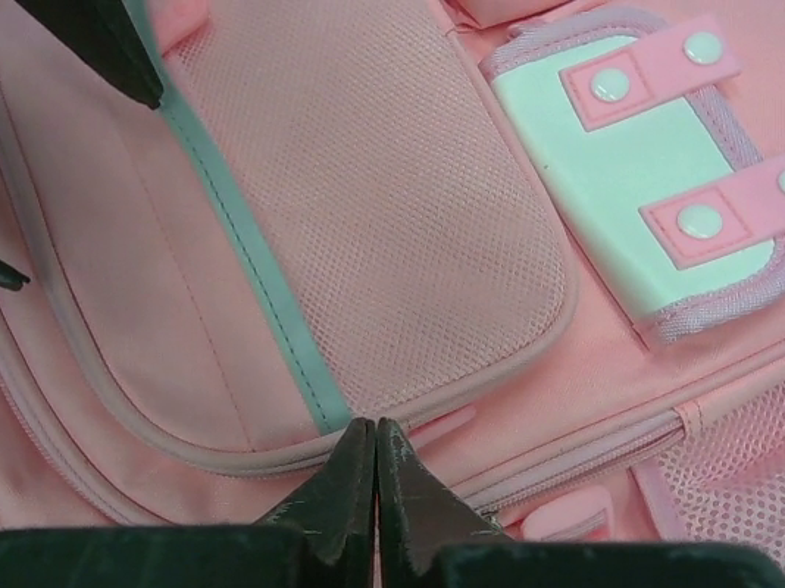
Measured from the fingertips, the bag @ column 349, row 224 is 63 mm away.
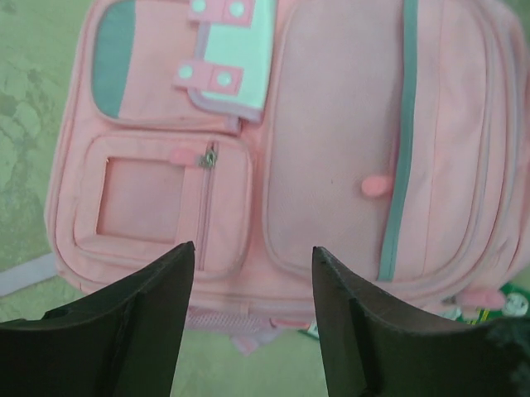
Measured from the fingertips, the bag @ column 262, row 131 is 129 mm away.
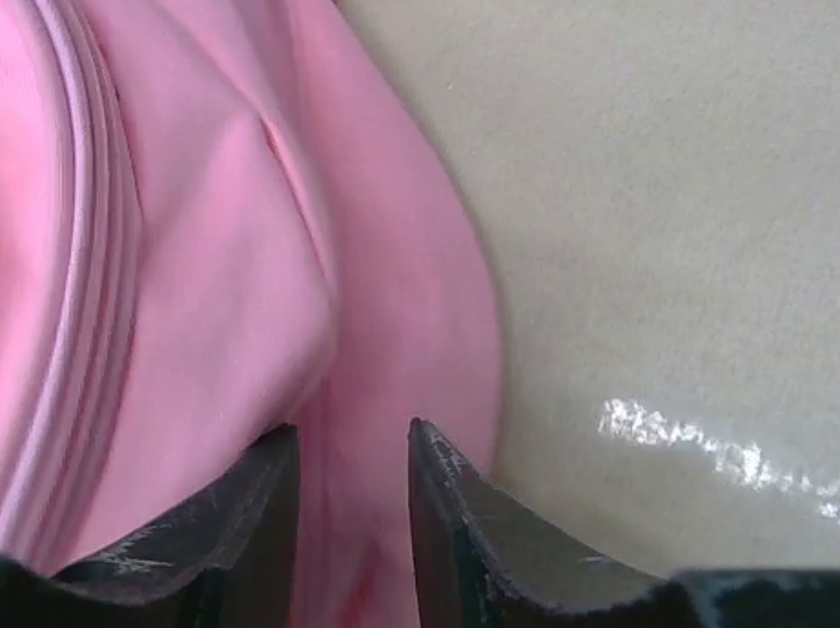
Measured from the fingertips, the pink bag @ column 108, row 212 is 66 mm away.
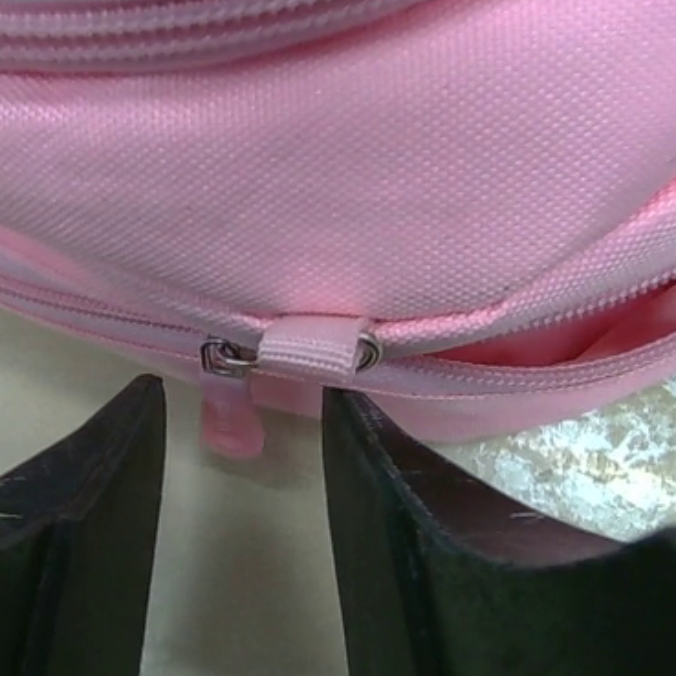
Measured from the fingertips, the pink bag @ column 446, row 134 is 87 mm away.
